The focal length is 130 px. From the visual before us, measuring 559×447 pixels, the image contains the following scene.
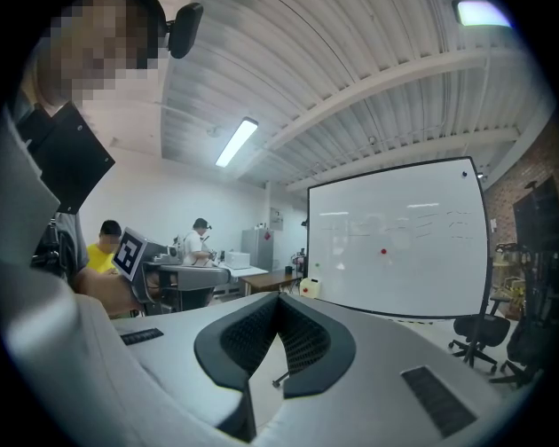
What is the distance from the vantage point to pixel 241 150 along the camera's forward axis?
2.747m

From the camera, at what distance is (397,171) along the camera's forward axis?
0.744 meters

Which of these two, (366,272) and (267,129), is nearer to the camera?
(366,272)

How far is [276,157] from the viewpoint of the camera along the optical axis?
275.5 cm

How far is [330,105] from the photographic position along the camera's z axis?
137.0cm

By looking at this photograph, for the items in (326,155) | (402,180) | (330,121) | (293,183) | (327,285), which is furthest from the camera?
(293,183)

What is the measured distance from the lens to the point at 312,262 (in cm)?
111.4

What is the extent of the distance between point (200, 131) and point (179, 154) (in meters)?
1.099

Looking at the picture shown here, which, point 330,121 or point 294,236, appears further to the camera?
point 294,236

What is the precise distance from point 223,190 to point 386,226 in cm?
356.4

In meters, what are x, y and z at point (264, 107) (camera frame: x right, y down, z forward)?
(-0.225, -1.776, 1.663)

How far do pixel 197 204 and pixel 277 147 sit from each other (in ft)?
7.327

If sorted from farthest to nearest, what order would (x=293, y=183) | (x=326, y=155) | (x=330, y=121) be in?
(x=293, y=183)
(x=326, y=155)
(x=330, y=121)

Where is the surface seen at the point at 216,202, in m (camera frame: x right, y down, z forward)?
(-1.620, -0.527, 3.221)

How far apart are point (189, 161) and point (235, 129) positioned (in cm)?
162.4

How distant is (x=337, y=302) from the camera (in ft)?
2.973

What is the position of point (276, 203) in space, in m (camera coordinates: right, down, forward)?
(-0.103, -0.656, 4.369)

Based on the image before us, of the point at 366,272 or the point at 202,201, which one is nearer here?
the point at 366,272

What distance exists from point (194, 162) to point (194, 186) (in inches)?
25.54

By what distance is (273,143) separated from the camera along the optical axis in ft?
7.386

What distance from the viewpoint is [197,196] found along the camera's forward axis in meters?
2.916

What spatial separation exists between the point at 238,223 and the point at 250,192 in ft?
3.486

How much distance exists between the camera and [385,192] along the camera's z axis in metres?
0.795
